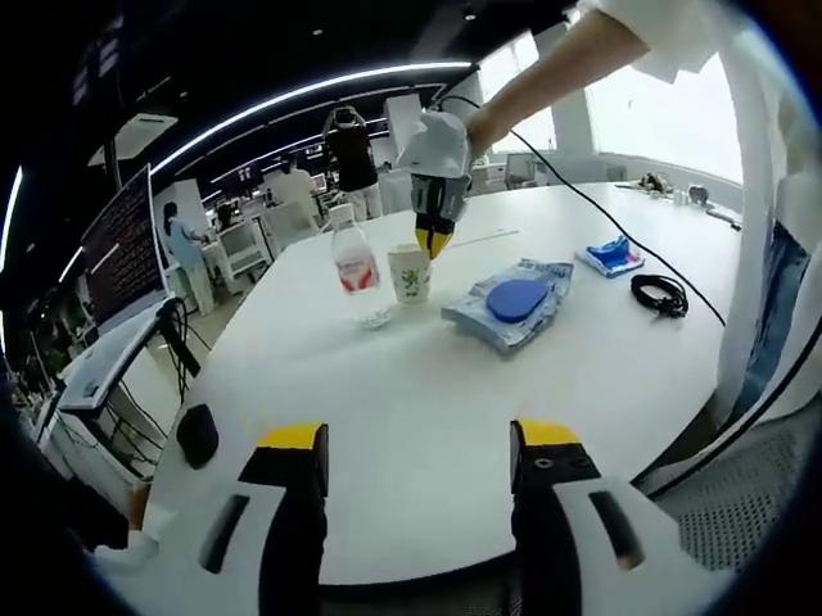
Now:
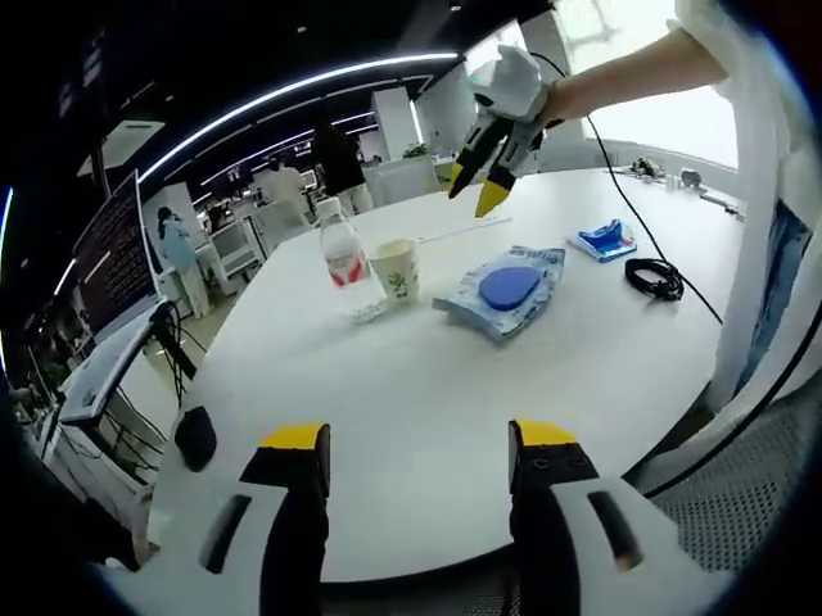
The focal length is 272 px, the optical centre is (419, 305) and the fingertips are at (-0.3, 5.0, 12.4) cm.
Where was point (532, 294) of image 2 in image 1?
[539, 307]
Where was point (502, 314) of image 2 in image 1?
[509, 326]
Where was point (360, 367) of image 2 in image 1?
[366, 373]
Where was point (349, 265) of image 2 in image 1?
[360, 271]
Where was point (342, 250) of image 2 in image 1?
[353, 257]
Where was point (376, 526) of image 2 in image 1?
[377, 529]
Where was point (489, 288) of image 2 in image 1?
[497, 299]
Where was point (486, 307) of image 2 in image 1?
[493, 318]
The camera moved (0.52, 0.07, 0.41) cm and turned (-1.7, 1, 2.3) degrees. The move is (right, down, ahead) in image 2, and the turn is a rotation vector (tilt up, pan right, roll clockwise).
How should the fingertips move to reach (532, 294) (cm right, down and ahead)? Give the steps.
Same point in image 1: (539, 307)
Lens distortion: small
Without the rotation = (539, 307) rotated by (1.7, -1, -2.3) degrees = (533, 294)
Disparity in x = 533 - 532 = 1 px, too small to triangulate
Depth by eye ≈ 33.7 cm
Right of the camera ≈ 14.9 cm
Down from the camera ≈ -1.4 cm
From the fingertips = (right, down, depth) - fingertips = (14.9, -1.4, 33.7) - (-0.3, 5.0, 12.4) = (15.2, -6.4, 21.3) cm
Between the fingers? no
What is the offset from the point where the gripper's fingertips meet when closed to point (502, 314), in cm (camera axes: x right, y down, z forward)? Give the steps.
Same point in image 1: (509, 326)
Lens distortion: small
Without the rotation = (509, 326) rotated by (1.7, -1, -2.3) degrees = (504, 314)
Disparity in x = 504 - 502 = 2 px, too small to triangulate
Depth by eye ≈ 31.9 cm
Right of the camera ≈ 10.0 cm
Down from the camera ≈ 1.1 cm
From the fingertips = (right, down, depth) - fingertips = (10.0, 1.1, 31.9) - (-0.3, 5.0, 12.4) = (10.3, -3.9, 19.5) cm
Between the fingers? no
